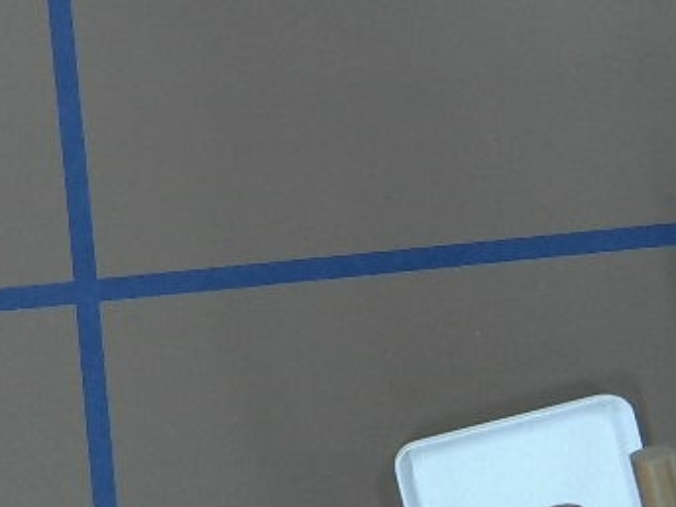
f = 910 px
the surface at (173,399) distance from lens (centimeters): 40
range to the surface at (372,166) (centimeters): 40
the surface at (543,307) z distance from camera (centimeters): 41
